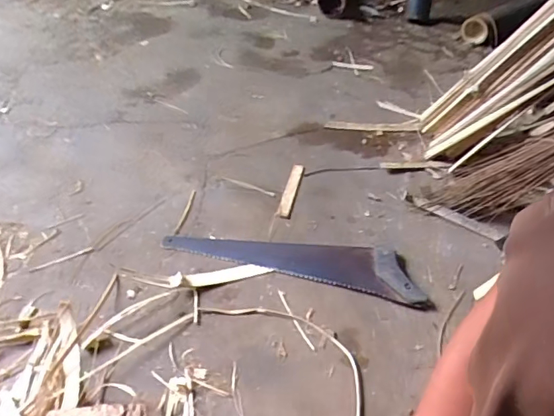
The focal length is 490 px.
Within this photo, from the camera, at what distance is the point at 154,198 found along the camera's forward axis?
94.2cm

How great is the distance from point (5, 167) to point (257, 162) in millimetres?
491

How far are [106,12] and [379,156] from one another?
1.067 metres

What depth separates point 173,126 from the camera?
43.12 inches

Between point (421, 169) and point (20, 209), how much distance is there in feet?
2.537

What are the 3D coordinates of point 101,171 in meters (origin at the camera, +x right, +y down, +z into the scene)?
(-0.343, -0.071, 0.980)

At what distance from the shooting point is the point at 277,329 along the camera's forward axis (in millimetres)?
731

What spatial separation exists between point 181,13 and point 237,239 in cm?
100.2

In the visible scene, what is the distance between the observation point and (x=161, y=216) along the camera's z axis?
0.903 m

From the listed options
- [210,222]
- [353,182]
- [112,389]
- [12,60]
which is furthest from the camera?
[12,60]

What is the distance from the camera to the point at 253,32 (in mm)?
1484

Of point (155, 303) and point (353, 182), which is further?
point (353, 182)

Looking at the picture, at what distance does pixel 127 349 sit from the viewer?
0.702 meters

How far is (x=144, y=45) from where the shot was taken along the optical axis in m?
1.391

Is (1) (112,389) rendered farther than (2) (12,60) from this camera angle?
No

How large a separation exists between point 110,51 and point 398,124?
81.4cm

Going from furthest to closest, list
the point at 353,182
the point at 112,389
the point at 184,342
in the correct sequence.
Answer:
the point at 353,182 > the point at 184,342 > the point at 112,389

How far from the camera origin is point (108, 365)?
677 mm

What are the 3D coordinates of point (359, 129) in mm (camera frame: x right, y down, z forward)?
(191, -180, 1123)

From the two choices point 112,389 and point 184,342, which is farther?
point 184,342

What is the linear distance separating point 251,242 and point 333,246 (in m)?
0.140

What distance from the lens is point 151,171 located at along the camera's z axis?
3.234 ft

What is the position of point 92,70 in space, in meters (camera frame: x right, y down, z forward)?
(-0.471, -0.353, 1.281)
